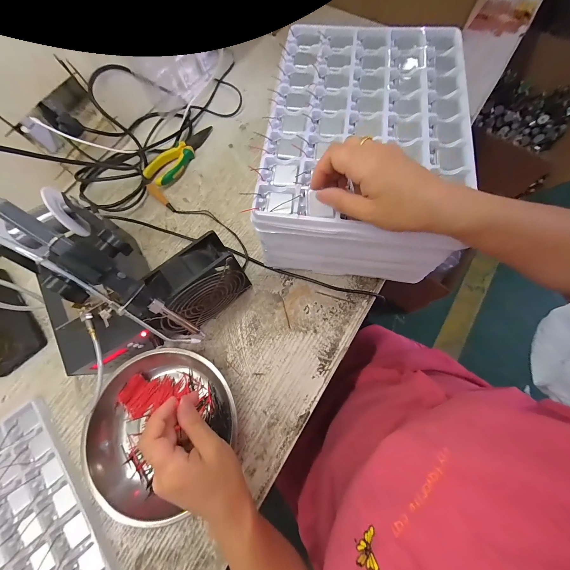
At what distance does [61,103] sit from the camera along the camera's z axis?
0.466 m

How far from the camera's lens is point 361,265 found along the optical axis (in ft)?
1.108

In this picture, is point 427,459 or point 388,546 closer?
point 388,546

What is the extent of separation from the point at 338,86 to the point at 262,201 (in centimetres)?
19.0

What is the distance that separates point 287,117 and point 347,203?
165 mm

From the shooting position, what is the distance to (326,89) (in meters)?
0.318

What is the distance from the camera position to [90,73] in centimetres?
38.8

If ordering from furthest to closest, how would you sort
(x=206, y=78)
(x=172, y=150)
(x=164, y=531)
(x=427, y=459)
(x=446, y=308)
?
(x=446, y=308), (x=206, y=78), (x=172, y=150), (x=164, y=531), (x=427, y=459)

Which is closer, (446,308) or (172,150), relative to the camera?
(172,150)

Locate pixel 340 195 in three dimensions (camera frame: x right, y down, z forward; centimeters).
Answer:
(5.2, -8.4, 23.3)

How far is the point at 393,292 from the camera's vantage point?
3.219 feet

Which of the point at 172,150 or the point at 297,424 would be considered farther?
the point at 172,150

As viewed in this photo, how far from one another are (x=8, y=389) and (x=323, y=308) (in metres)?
0.465

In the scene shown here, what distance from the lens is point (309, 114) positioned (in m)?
0.308

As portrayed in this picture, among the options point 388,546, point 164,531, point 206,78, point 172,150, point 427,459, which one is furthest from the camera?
point 206,78

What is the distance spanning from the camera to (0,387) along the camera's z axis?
356 millimetres

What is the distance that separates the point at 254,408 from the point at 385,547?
0.603 feet

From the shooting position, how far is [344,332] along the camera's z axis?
1.166 ft

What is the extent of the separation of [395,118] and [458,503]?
396 millimetres

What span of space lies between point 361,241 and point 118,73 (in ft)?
1.618

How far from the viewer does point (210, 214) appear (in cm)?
42.3

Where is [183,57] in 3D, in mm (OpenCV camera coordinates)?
(-187, -420, 459)

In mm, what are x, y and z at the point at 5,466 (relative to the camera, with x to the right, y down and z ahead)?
(-359, 233, 319)
